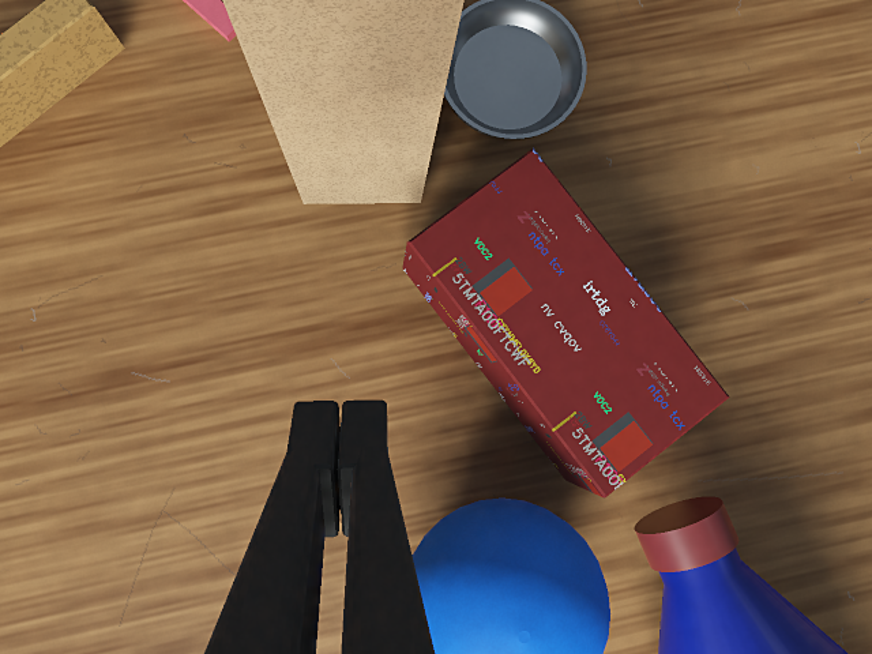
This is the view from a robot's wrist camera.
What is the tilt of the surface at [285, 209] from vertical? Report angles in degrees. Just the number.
90
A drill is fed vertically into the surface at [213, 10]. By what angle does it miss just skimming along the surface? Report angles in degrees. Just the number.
89
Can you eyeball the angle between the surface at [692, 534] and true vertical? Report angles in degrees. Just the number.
80
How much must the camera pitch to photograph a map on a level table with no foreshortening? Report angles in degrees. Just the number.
7
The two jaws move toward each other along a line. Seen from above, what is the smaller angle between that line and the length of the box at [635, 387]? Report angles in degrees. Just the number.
53
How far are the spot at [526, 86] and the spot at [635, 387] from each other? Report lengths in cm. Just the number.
13
